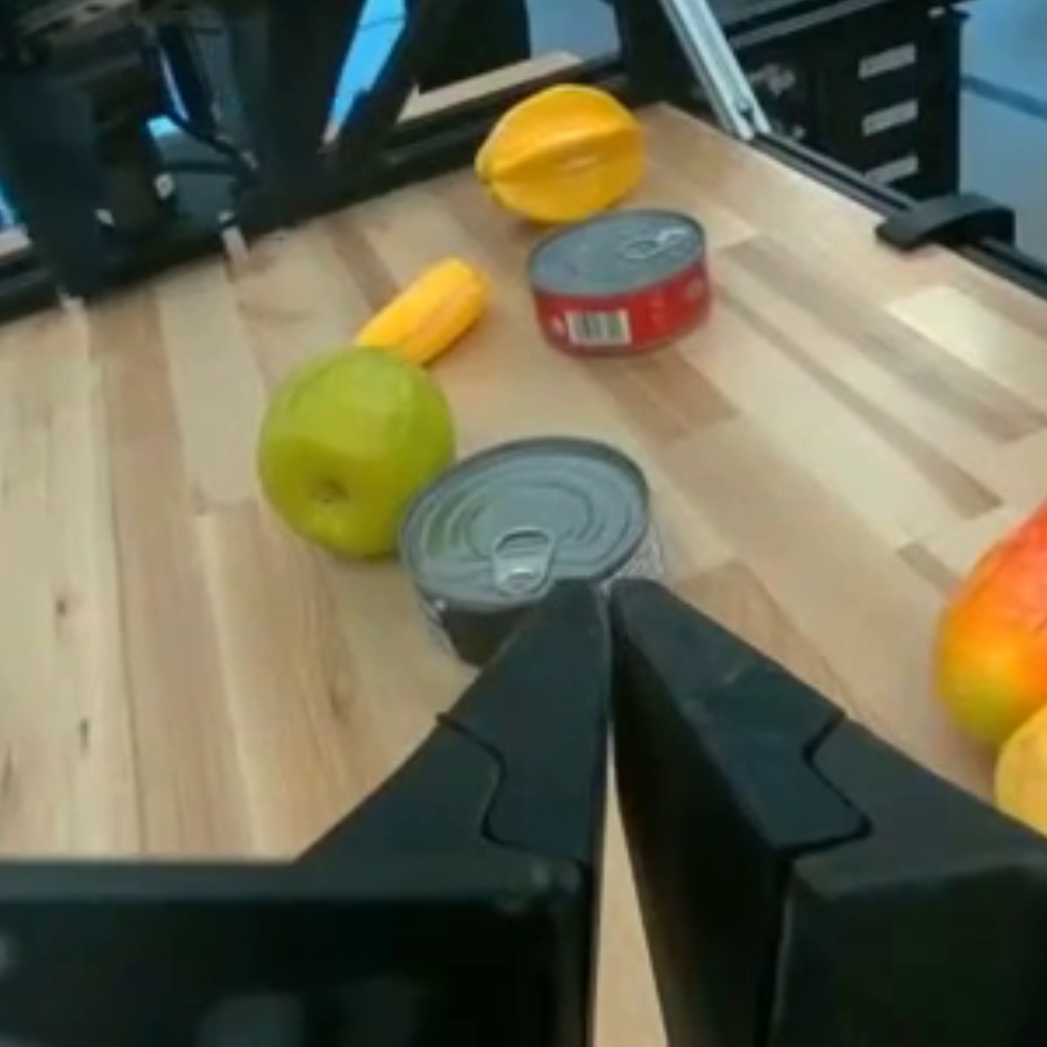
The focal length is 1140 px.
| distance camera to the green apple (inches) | 15.4 |
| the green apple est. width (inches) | 2.4 |
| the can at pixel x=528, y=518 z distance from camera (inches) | 15.0 |
